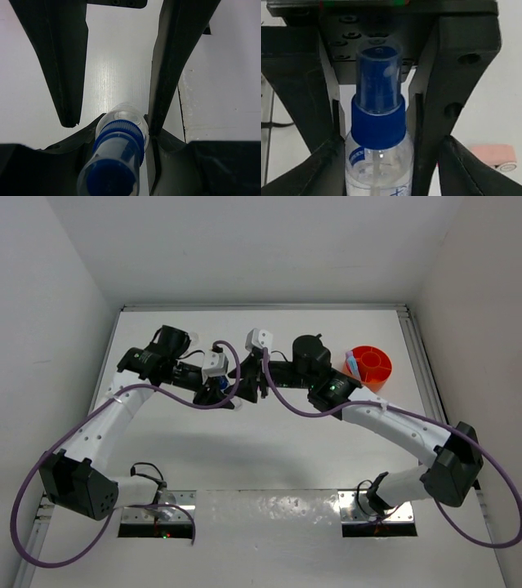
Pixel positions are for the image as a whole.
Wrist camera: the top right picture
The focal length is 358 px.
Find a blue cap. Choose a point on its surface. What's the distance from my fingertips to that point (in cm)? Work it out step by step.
Where the fingertips would meet: at (391, 146), depth: about 14.9 cm
Blue cap: at (379, 127), depth: about 14.1 cm
Forward = object depth - fingertip depth = 14.1 - 14.9 = -0.8 cm
Right of the fingertips: about -0.5 cm
Down from the fingertips: about -0.8 cm
Straight-line distance = sqrt(forward^2 + right^2 + down^2) = sqrt((-0.8)^2 + (-0.5)^2 + (-0.8)^2) = 1.2 cm
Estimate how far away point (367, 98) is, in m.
0.135
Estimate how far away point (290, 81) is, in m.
0.130
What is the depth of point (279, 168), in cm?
48.2
